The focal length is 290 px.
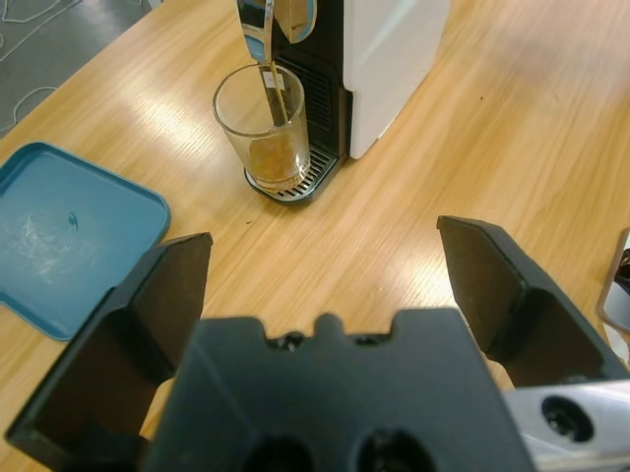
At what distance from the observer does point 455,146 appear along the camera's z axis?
33.5 cm

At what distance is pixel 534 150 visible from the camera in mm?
328

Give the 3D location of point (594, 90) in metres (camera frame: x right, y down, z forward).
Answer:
(0.341, -0.205, 0.353)

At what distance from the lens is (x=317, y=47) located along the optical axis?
0.670ft

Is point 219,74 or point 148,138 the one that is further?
point 219,74

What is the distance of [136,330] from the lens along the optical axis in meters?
0.07

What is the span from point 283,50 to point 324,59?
0.04 meters

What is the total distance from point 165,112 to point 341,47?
27.8cm

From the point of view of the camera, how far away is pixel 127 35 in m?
0.43

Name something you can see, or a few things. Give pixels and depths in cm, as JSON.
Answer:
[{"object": "coffee", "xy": [274, 157], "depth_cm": 25.1}]

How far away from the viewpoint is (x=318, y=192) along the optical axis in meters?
0.31

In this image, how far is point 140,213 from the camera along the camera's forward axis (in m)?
0.32

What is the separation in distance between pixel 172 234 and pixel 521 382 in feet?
1.06

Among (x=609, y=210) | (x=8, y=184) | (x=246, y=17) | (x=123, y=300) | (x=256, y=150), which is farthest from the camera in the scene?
(x=8, y=184)

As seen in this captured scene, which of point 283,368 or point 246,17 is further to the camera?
point 246,17

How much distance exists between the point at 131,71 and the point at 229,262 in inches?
12.89

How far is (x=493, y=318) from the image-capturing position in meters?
0.08

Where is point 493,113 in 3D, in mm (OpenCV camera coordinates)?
(206, -169, 348)
